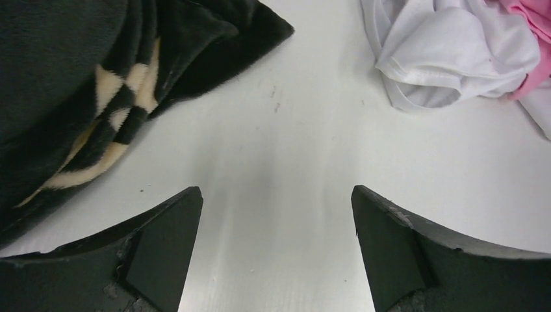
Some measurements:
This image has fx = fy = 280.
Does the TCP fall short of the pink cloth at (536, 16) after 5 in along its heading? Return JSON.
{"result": true}
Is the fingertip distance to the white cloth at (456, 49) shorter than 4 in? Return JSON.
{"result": false}
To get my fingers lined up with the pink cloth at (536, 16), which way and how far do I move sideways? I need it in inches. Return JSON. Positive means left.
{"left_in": -10.1}
